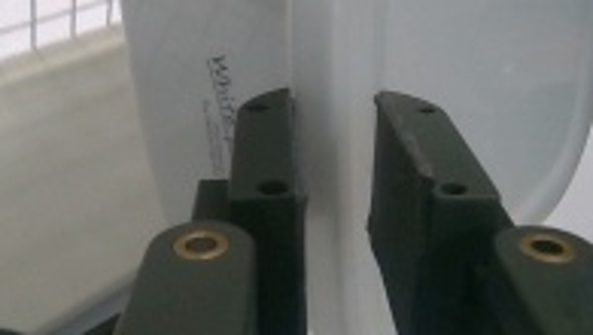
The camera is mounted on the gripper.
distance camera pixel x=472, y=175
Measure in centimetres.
8.8 cm.

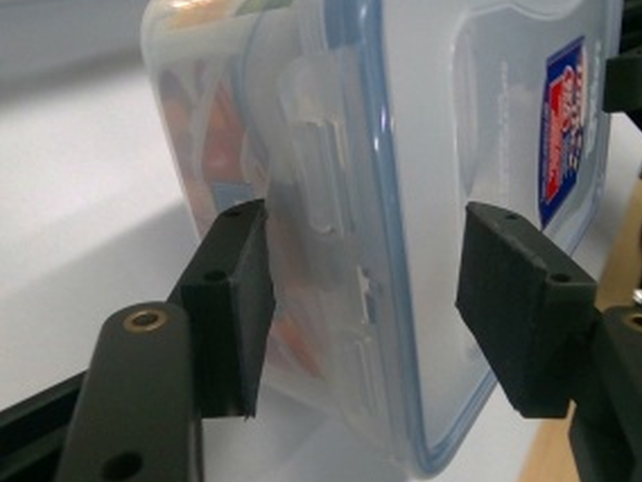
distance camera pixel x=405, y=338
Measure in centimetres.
10.8 cm.

